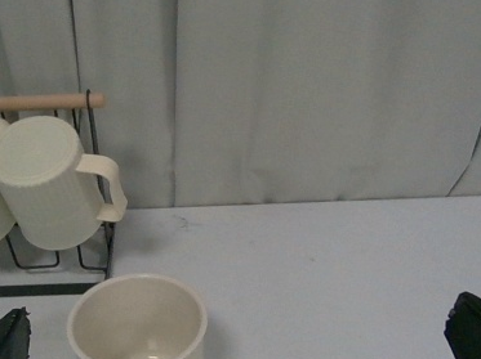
remaining stroke from fingertips to the cup located at (137,328) - 22.3 centimeters
the cup located at (137,328) lateral side relative to the gripper - Left
